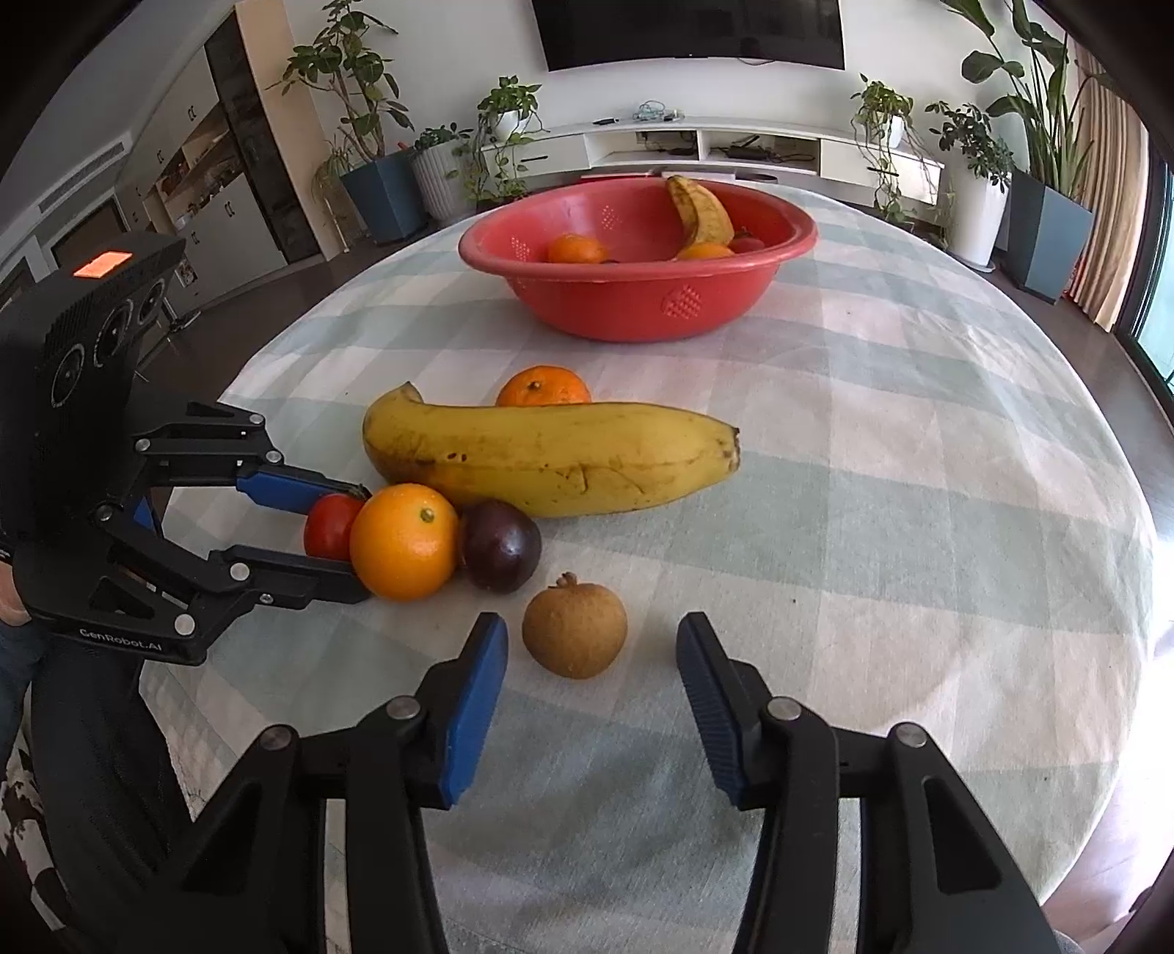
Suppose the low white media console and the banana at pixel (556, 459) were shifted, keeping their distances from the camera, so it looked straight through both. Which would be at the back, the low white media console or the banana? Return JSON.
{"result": "the low white media console"}
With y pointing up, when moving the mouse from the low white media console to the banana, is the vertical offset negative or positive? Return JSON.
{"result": "negative"}
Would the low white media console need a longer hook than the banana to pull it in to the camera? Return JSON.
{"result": "yes"}
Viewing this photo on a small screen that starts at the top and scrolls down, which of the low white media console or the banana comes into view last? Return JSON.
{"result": "the banana"}
